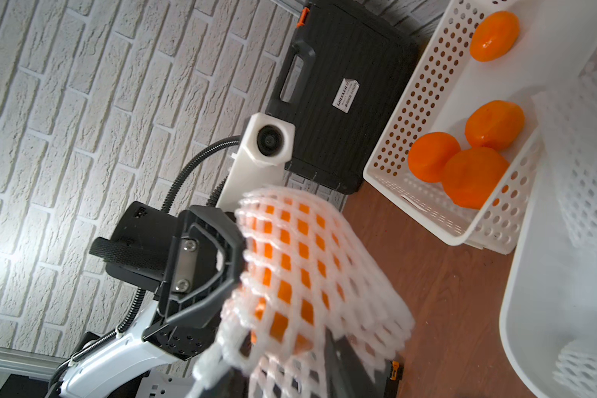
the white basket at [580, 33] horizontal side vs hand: right
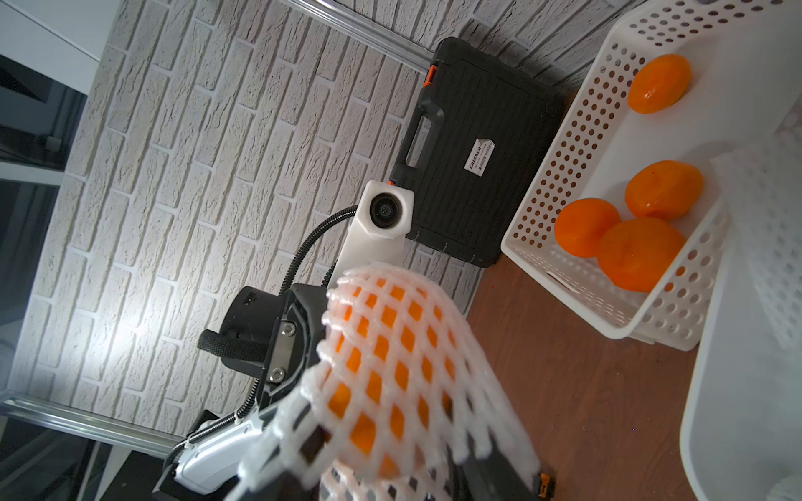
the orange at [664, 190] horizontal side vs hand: right
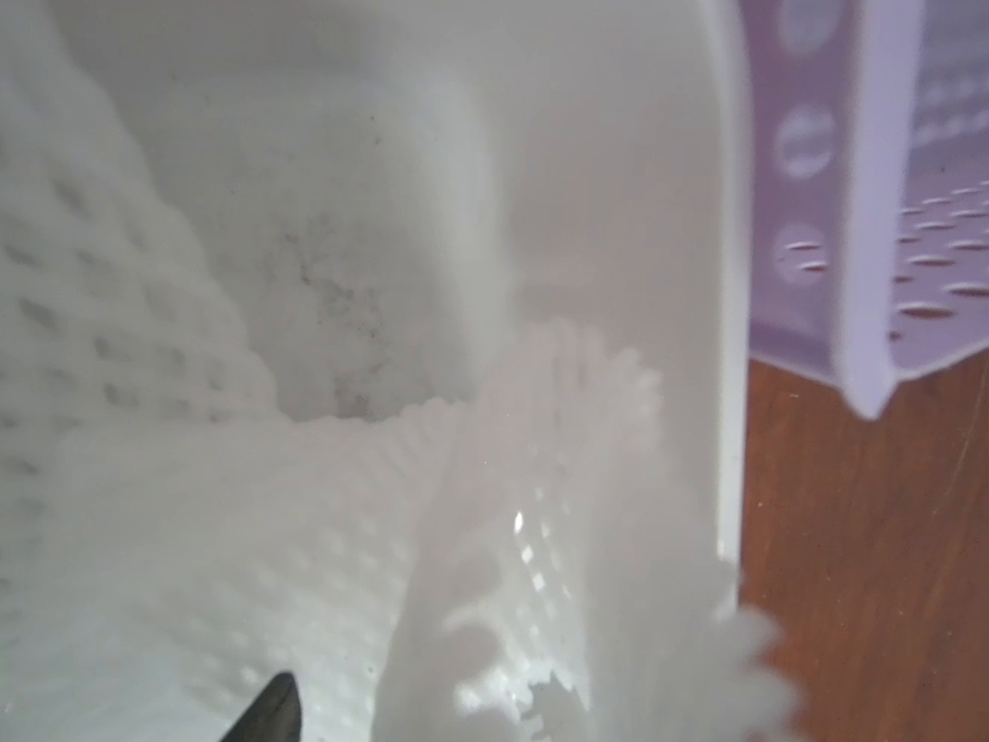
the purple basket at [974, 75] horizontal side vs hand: right
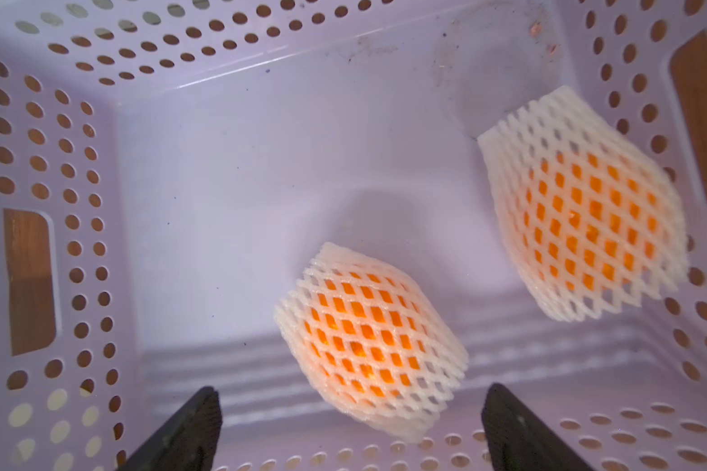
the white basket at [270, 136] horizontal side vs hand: left
